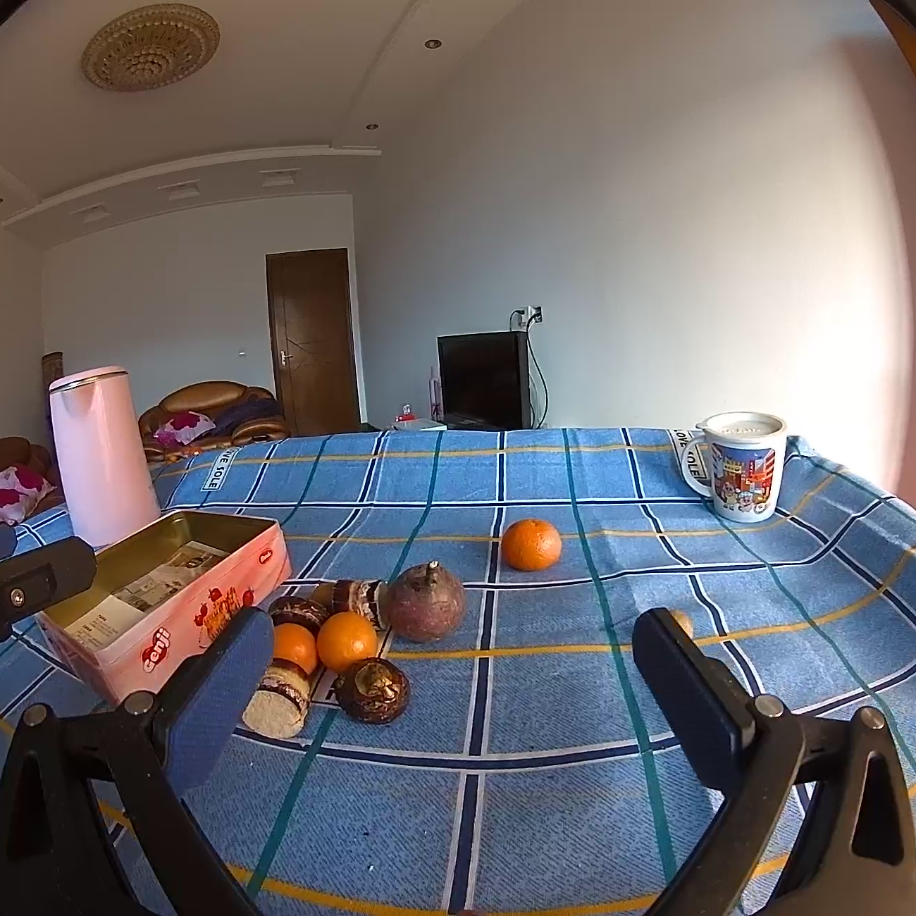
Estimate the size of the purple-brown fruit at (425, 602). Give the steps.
True span ~ 4.8 cm
Endpoints: (386, 614), (463, 591)
Apparent span = sqrt((463 - 386)**2 + (614 - 591)**2) = 80 px
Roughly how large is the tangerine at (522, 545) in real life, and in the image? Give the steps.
True span ~ 4.7 cm
Endpoints: (501, 545), (561, 545)
Apparent span = 561 - 501 = 60 px
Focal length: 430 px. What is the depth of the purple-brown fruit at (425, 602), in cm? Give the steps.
Depth = focal length * true span / apparent span = 430 * 4.8 / 80 = 25.8 cm
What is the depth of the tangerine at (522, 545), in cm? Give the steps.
Depth = focal length * true span / apparent span = 430 * 4.7 / 60 = 33.7 cm
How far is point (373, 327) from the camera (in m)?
3.905
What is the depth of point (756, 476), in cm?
34.7
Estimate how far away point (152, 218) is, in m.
2.961
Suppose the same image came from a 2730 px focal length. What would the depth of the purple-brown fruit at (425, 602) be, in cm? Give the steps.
Depth = focal length * true span / apparent span = 2730 * 4.8 / 80 = 163.8 cm
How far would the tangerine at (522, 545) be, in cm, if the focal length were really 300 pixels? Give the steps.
Depth = focal length * true span / apparent span = 300 * 4.7 / 60 = 23.5 cm
